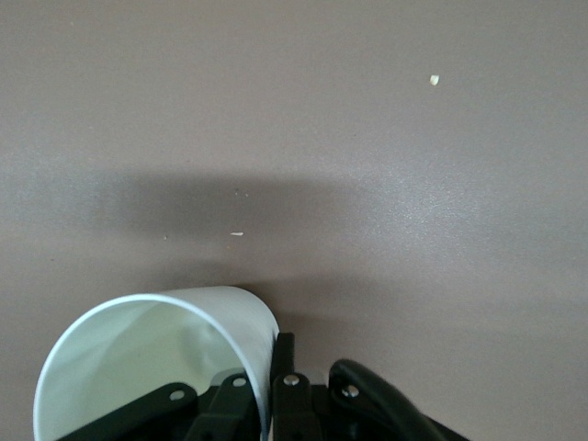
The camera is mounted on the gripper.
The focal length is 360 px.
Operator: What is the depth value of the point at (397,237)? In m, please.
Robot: 0.180
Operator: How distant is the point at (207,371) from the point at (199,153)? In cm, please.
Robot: 11.4
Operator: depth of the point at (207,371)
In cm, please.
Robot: 18.6
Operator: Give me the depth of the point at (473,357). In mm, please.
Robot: 179
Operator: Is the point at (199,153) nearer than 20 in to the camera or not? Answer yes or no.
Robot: yes
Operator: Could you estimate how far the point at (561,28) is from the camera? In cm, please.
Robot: 17.2
